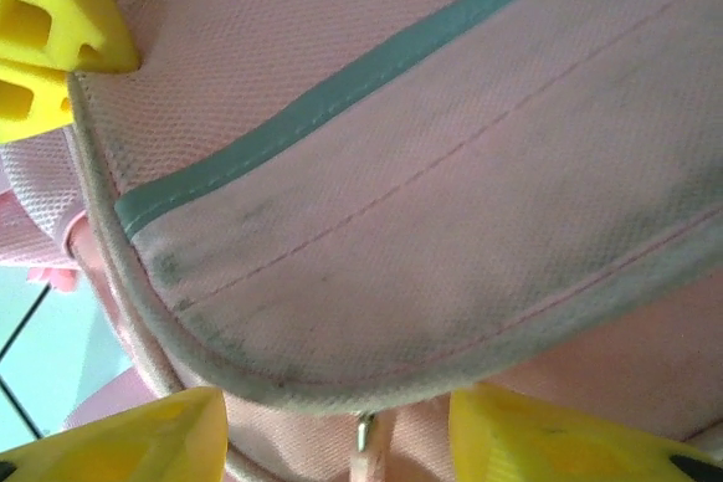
Distance from the fingertips to the backpack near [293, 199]: 1.6 inches.
